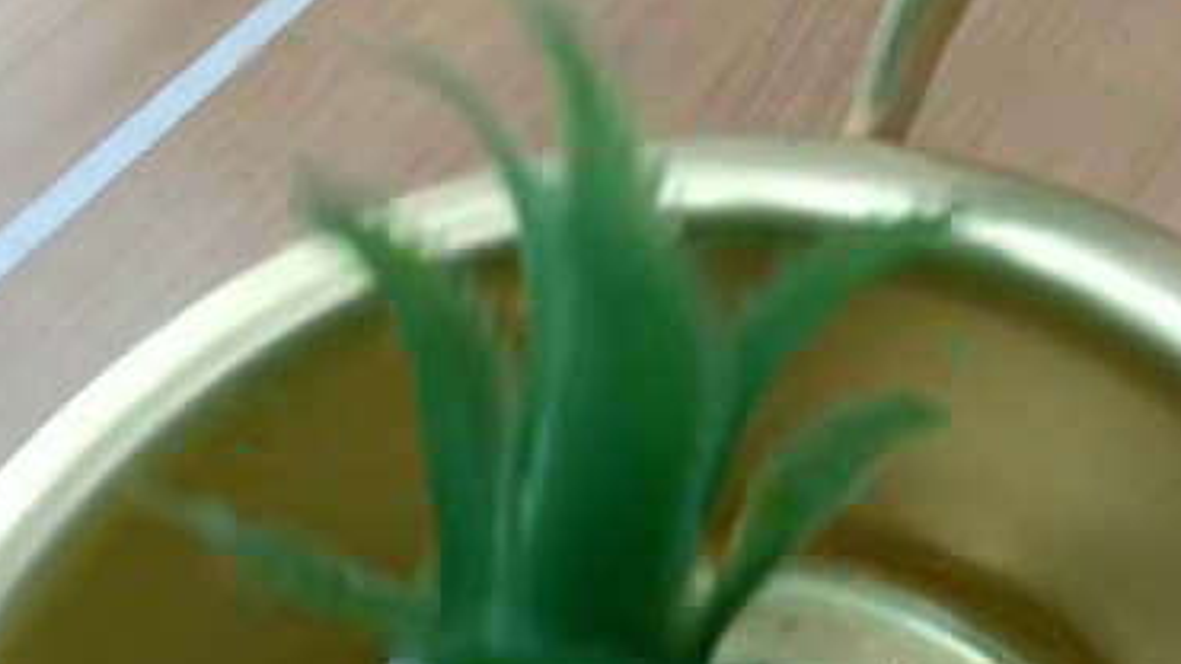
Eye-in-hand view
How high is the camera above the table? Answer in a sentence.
It's 17.4 centimeters up.
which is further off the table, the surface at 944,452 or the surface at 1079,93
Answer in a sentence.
The surface at 944,452 is higher.
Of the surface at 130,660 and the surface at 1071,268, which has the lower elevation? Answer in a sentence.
The surface at 130,660 is lower.
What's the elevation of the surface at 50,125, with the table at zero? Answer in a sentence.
Its height is 0.0 centimeters.
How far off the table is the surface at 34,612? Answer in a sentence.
It's 6.8 centimeters up.
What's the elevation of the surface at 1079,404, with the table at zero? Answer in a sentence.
It's 5.9 centimeters up.
